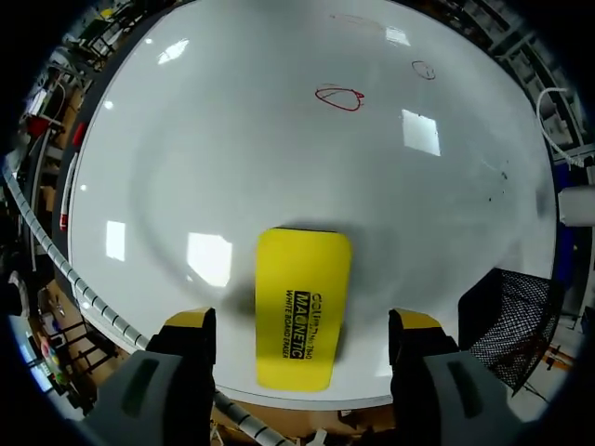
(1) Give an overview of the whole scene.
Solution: A wide-angle view looks onto a glossy white board that reflects several bright lights and has some red marker scribbles. A yellow eraser with black printing rests on it between two dark gripper fingers, and a black mesh holder is at the right. Cluttered room surroundings are visible around the edges, along with a striped cable-like tube at the left.
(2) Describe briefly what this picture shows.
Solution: A gripper's two fingers are positioned on either side of a yellow magnetic whiteboard eraser on a shiny white board with a few red marks.
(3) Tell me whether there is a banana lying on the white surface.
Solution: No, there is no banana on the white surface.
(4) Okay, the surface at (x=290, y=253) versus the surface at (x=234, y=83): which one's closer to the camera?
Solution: The surface at (x=290, y=253) is nearer.
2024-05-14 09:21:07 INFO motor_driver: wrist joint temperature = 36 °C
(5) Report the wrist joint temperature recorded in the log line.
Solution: 36 °C
